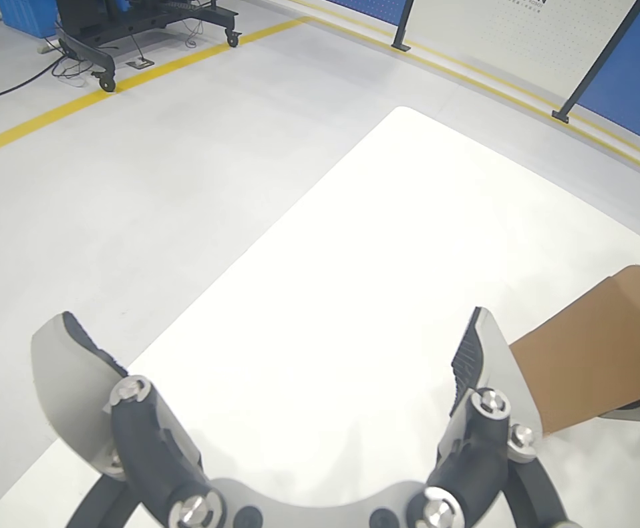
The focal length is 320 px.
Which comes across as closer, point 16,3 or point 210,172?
point 210,172

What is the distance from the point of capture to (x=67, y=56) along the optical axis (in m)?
1.791

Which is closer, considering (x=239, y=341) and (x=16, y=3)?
(x=239, y=341)

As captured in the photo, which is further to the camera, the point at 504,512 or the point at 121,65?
the point at 121,65

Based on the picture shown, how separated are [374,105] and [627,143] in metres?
2.021

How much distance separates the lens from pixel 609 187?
203.2 cm

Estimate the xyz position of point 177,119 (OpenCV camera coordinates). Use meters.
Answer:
(-0.691, -0.702, 1.593)

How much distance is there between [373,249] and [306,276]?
0.101m

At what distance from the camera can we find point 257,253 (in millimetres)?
363

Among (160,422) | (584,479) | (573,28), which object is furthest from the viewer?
(573,28)

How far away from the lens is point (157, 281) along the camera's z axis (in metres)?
1.024

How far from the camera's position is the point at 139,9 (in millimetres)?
1978

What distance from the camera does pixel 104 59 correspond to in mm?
1530

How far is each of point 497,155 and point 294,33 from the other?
2.615m

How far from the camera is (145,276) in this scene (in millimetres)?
1028

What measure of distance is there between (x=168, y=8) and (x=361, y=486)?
2.668 metres

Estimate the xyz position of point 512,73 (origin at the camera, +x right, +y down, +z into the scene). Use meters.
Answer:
(1.489, -1.472, 2.539)

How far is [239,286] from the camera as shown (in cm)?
33.2

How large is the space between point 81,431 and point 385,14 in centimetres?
344.3

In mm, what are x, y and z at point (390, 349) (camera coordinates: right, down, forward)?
(73, 88, 325)

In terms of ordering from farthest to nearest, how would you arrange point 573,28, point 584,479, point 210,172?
point 573,28, point 210,172, point 584,479

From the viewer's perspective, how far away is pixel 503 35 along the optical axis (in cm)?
241.4

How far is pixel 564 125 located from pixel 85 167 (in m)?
3.164
